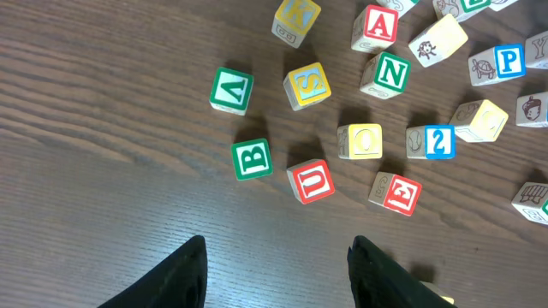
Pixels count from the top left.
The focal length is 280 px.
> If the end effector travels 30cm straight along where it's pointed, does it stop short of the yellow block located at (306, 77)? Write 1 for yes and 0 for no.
0
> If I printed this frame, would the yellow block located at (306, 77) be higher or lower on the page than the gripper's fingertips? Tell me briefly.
In the frame, the yellow block located at (306, 77) appears higher than the gripper's fingertips.
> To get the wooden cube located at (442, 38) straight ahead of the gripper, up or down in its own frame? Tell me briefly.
Move the gripper up.
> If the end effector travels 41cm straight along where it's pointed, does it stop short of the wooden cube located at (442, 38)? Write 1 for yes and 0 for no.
0
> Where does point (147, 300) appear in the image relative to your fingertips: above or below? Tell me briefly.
In the image, point (147, 300) is below the fingertips.
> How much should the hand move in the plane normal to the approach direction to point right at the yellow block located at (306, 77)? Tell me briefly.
Move 2.6cm right and 2.8cm up.
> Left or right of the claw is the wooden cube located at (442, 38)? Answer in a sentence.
To reach the wooden cube located at (442, 38), the hand has to go right.
